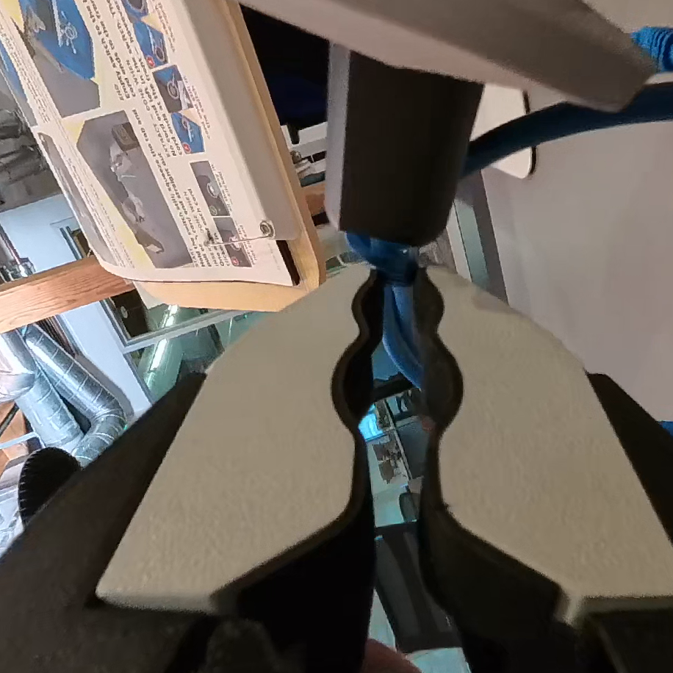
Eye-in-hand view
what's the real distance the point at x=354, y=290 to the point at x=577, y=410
~1.9 inches.

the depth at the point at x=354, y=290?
~4.5 inches.

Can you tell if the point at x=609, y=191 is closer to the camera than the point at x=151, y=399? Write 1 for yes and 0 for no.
1

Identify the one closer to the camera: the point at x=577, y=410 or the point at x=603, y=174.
The point at x=577, y=410.

